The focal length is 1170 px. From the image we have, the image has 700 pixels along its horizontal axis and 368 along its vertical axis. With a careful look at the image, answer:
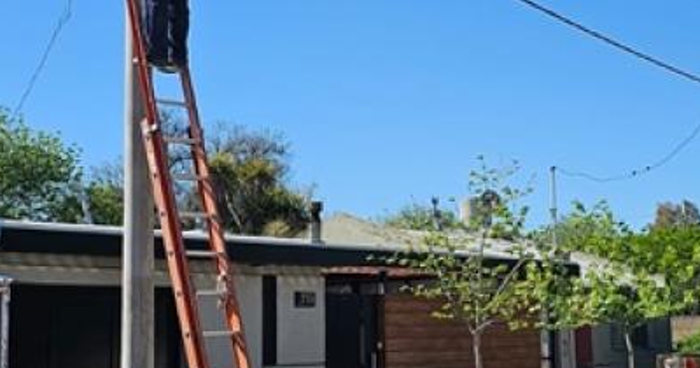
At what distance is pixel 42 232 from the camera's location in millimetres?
13052

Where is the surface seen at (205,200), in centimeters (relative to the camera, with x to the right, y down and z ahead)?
(-113, 13, 913)

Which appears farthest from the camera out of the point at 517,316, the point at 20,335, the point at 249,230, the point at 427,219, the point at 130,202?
the point at 249,230

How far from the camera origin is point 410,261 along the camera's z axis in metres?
16.3

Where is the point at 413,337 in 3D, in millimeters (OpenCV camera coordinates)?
(993, 2397, 18437)

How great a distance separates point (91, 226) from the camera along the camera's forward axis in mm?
13797

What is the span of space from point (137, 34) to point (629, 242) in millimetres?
10492

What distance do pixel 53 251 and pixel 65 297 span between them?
85 cm

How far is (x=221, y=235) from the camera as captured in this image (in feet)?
29.2

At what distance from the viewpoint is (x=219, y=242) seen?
897 centimetres

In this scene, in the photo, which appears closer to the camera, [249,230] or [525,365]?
[525,365]

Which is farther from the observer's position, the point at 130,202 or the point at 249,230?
the point at 249,230

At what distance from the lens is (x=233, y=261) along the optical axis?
15584 mm

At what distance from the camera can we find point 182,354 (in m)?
15.2

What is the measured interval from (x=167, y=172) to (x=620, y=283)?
34.1 ft

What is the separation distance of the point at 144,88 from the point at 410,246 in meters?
7.44

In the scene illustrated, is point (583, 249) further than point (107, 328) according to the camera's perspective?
Yes

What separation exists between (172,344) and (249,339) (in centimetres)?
117

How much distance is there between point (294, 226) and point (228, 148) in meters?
16.6

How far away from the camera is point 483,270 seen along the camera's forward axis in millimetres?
16271

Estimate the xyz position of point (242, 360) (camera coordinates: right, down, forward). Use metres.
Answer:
(-0.79, 1.29, 8.57)

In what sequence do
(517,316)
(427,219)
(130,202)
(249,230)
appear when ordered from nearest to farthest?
1. (130,202)
2. (427,219)
3. (517,316)
4. (249,230)

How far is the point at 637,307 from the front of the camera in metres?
17.2
